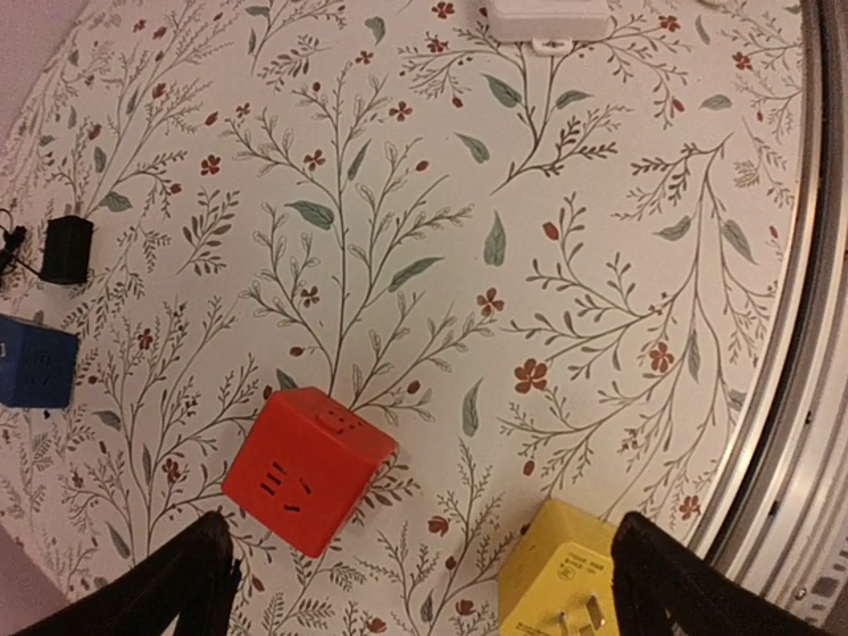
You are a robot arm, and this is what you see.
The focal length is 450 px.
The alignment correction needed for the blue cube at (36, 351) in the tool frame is 269 millimetres to the left and 38 millimetres down.
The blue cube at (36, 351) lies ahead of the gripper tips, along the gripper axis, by 140 millimetres.
